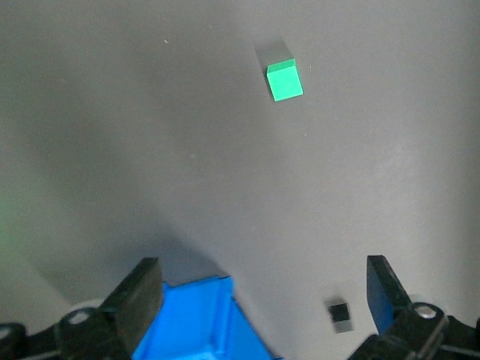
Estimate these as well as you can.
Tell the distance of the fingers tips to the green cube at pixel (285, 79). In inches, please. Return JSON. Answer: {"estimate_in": 11.1}
